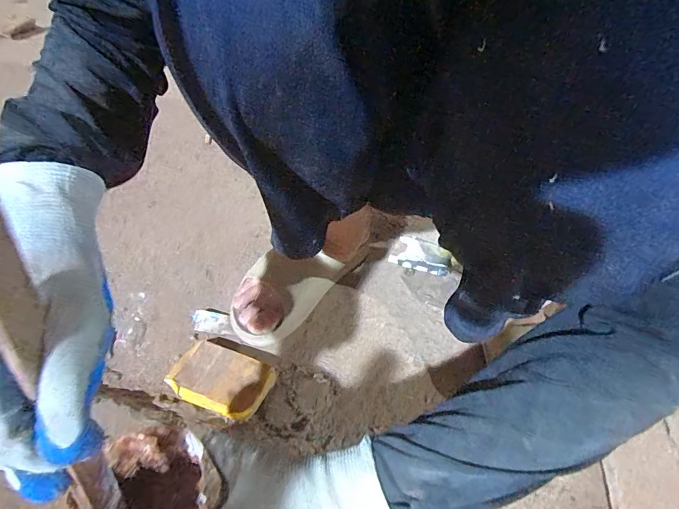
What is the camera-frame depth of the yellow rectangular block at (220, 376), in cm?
41.7
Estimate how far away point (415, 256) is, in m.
0.580
